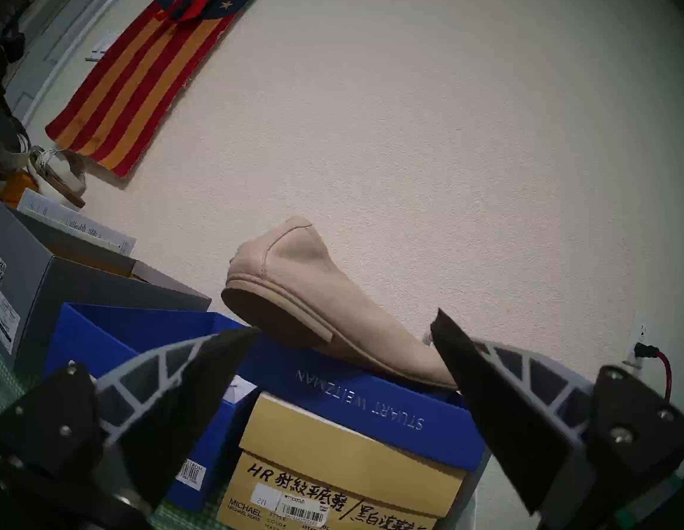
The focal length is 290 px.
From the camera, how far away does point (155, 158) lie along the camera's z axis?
576 mm

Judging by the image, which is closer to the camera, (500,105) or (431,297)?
(431,297)

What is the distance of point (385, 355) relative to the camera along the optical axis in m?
0.163

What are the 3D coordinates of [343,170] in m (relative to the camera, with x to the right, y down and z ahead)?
(0.002, -0.185, 0.553)

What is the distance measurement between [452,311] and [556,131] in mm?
458

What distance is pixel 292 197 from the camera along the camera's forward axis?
0.550m

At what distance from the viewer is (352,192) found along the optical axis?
21.49 inches

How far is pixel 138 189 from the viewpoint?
568 mm

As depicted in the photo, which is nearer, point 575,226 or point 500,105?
point 575,226

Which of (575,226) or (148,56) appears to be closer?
(575,226)

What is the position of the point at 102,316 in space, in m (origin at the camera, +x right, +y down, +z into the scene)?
(-0.204, 0.045, 0.220)

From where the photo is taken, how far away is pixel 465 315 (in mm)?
507

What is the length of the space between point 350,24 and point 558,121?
20.68 inches

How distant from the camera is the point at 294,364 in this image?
17.3 centimetres

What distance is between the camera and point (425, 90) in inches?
22.38

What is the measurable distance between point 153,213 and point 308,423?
1.897 feet

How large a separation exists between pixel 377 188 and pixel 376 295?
20.2cm

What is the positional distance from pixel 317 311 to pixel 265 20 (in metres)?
0.799

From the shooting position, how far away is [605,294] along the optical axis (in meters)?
0.496

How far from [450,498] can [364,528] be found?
0.054m

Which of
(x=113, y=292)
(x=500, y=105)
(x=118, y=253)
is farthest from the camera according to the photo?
(x=500, y=105)

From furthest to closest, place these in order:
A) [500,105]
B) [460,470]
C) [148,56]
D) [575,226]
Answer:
1. [148,56]
2. [500,105]
3. [575,226]
4. [460,470]

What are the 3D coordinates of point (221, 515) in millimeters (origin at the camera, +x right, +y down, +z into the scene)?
(-75, 157, 154)
